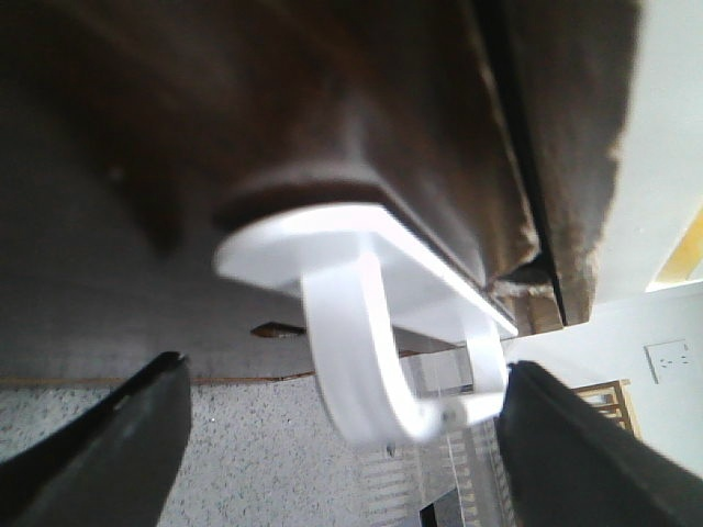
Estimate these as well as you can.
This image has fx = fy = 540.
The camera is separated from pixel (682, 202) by 0.135 meters.
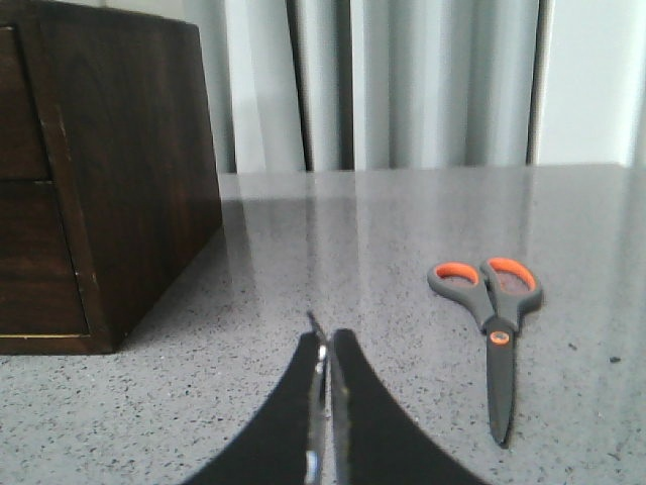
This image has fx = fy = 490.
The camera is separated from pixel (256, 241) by 0.488 meters.
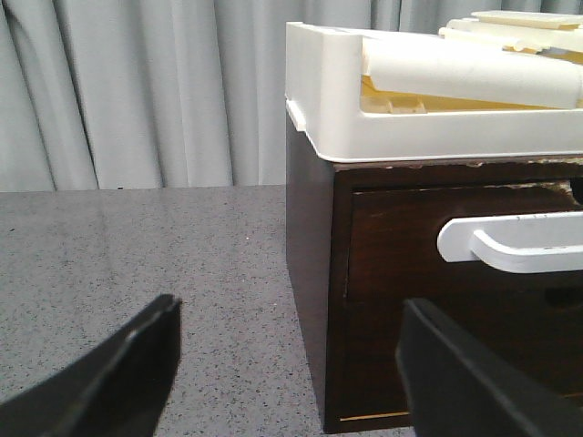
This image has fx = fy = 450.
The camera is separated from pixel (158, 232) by 0.633 meters.
